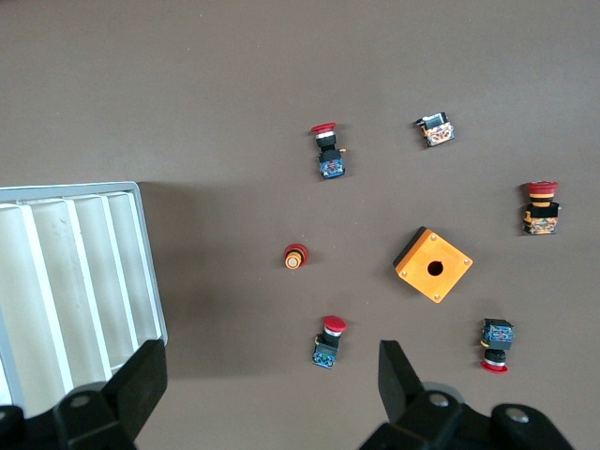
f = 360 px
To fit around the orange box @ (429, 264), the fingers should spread 82 mm.
